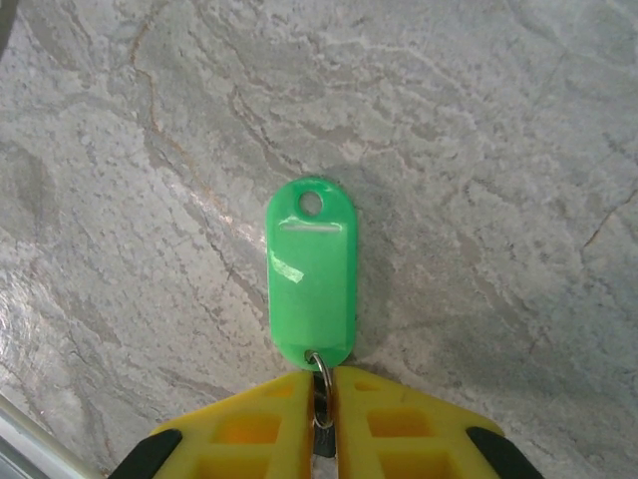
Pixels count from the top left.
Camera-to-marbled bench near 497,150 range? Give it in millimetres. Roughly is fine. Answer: 80 mm.
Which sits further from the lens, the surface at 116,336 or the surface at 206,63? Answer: The surface at 116,336.
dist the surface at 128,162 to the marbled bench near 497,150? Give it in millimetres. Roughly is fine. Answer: 91 mm.
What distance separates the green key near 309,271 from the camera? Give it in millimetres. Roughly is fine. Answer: 92 mm.
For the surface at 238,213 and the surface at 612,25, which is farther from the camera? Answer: The surface at 238,213.
